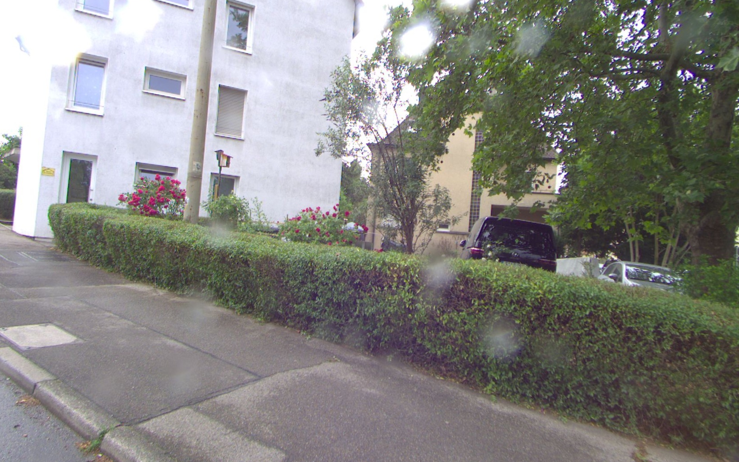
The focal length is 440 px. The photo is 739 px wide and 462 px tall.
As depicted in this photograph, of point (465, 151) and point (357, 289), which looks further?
point (465, 151)

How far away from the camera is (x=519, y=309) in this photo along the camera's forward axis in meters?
3.77

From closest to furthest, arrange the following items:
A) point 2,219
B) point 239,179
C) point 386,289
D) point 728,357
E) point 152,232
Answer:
point 728,357, point 386,289, point 152,232, point 239,179, point 2,219

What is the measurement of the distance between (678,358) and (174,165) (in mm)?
13184

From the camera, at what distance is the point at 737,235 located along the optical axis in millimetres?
7989

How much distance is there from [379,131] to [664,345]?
17.2 ft

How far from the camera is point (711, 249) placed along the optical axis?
7.91 meters

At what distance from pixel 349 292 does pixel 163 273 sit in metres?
3.88

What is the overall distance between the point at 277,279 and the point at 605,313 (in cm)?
359

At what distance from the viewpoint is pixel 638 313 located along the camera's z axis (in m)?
3.32

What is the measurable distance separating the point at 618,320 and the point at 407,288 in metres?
1.77

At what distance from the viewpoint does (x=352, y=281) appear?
487 cm

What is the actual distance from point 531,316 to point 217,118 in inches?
501

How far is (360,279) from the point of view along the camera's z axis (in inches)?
191

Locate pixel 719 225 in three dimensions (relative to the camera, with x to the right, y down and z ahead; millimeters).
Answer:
(5929, -86, 7702)

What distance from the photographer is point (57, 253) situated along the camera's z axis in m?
9.97

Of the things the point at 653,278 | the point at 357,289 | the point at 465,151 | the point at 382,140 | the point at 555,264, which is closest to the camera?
the point at 357,289

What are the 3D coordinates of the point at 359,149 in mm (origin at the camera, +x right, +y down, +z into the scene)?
(-183, -1422, 8006)

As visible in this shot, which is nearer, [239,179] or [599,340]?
[599,340]

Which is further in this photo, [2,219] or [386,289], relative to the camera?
[2,219]

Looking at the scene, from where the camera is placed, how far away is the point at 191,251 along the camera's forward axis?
6.44 metres

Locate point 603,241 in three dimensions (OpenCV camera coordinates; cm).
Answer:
(1188, 51, 2285)

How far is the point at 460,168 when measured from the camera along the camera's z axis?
26.7 meters
